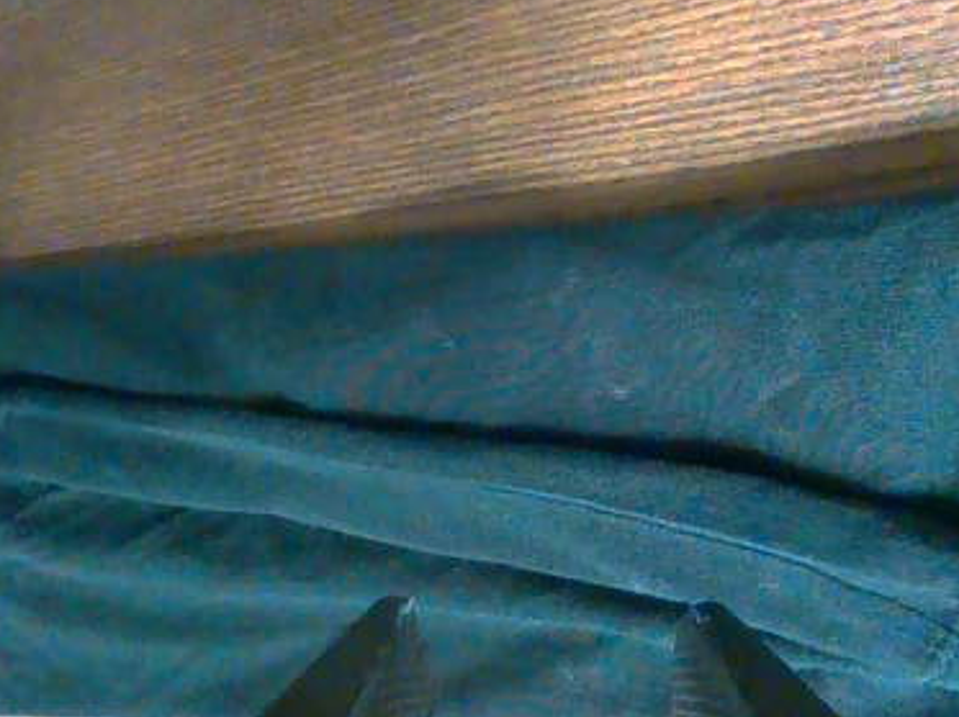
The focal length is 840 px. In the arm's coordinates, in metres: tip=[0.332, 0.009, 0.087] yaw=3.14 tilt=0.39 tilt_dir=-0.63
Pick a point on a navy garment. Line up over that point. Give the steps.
Navy garment: at (772, 412)
Where the gripper would land: (682, 420)
Gap right in the image ≈ 0.019 m
Gap up in the image ≈ 0.004 m
Image right, in the arm's axes = (cos(yaw), sin(yaw)) = (cos(3.14), sin(3.14)) = (-1.000, 0.002)
Image up, in the arm's axes = (-sin(yaw), cos(yaw)) = (-0.002, -1.000)
Move = gap right × image right + gap up × image up = 0.019 × (-1.000, 0.002) + 0.004 × (-0.002, -1.000) = (-0.019, -0.004) m
Goal = tip + move = (0.332, 0.009) + (-0.019, -0.004) = (0.313, 0.005) m
Distance to move = √((-0.019)² + (-0.004)²) = 0.019 m
Lined up to begin with (within 0.02 m)? 0.019 < 0.02, so yes
